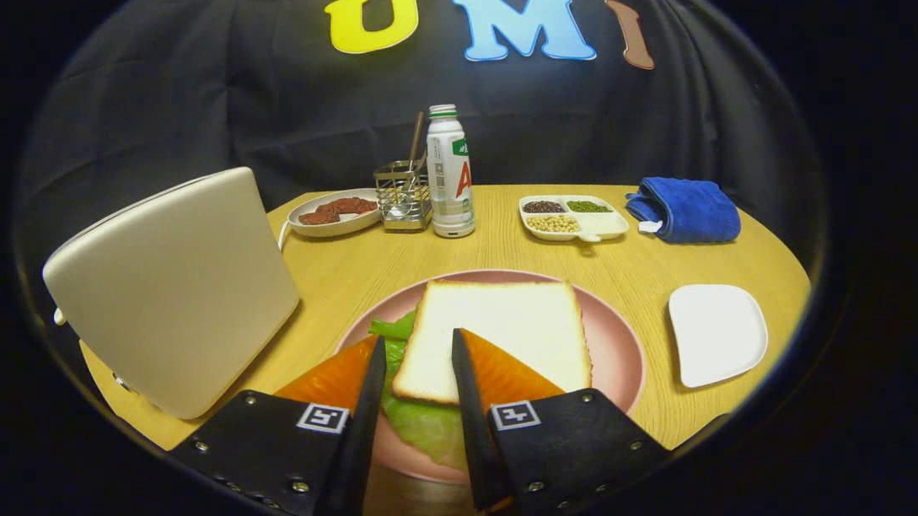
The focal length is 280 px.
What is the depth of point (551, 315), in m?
0.158
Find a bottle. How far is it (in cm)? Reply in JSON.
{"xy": [450, 173], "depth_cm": 34.2}
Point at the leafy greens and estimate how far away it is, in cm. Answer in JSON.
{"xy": [422, 421], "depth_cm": 11.0}
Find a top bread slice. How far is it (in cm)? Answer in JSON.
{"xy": [502, 333], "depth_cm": 15.3}
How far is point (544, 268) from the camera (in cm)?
28.1
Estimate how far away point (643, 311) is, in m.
0.182
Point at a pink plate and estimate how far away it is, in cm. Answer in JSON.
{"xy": [620, 354], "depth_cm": 13.6}
